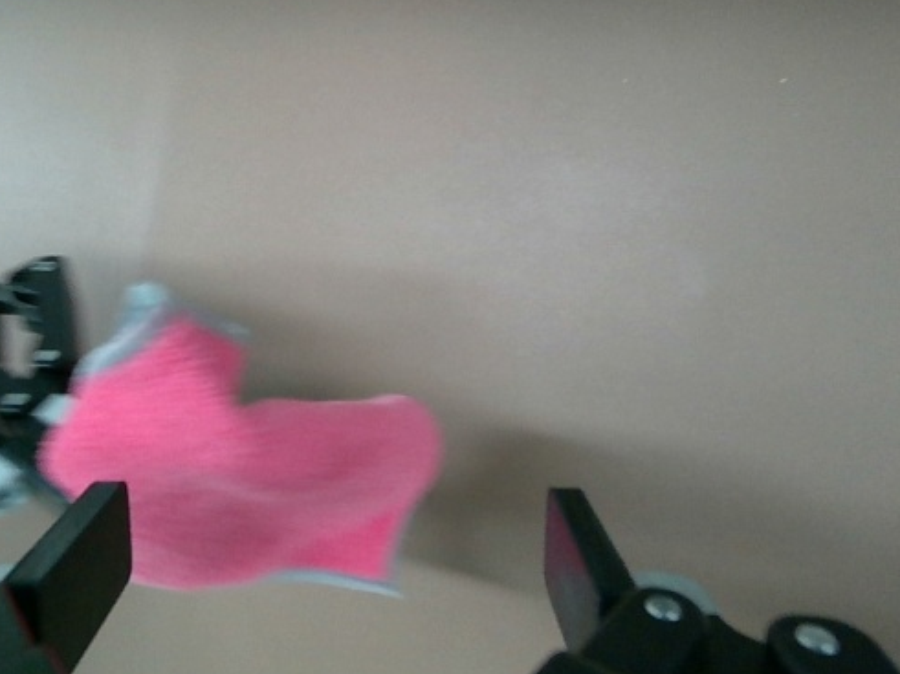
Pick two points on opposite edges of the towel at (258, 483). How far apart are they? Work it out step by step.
Real size ≈ 15.0 cm
Edges: (69, 401), (397, 544)
Apparent size = sqrt((397 - 69)^2 + (544 - 401)^2) = 358 px
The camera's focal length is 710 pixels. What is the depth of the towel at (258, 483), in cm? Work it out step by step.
Depth = focal length * real size / apparent size = 710 * 15.0 / 358 = 29.7 cm
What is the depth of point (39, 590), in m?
0.113
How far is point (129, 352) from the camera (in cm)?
27.9
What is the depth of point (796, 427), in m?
0.421
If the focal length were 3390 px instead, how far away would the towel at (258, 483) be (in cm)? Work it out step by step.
Depth = focal length * real size / apparent size = 3390 * 15.0 / 358 = 142.0 cm
